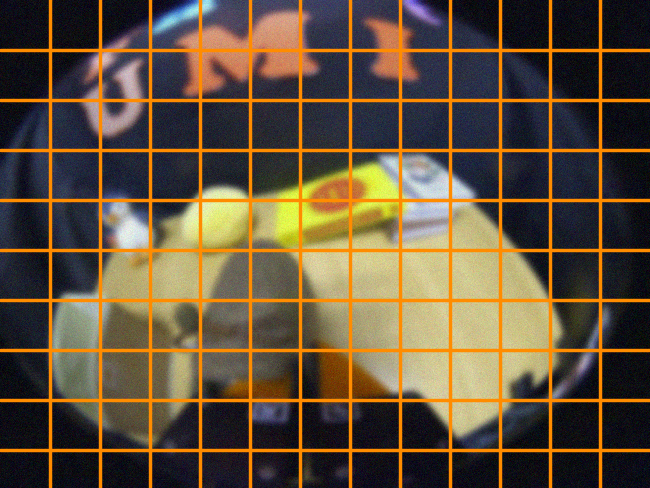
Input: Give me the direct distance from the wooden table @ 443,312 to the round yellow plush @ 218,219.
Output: 0.470m.
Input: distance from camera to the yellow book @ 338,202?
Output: 0.457m.
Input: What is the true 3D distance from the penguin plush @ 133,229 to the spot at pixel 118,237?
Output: 0.060m.
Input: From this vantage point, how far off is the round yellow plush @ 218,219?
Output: 0.412m.
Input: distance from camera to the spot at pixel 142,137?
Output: 0.437m.
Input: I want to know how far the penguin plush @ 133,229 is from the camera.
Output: 0.409m.
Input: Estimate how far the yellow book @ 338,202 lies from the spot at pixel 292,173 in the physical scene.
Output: 0.265m.
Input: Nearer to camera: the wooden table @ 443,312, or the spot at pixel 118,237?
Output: The wooden table @ 443,312.
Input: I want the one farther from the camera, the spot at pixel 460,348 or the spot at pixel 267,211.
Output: The spot at pixel 267,211.
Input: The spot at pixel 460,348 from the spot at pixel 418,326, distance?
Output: 0.091m.
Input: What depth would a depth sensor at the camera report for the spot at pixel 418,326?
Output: 0.317m.
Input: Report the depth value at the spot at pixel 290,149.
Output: 0.578m.
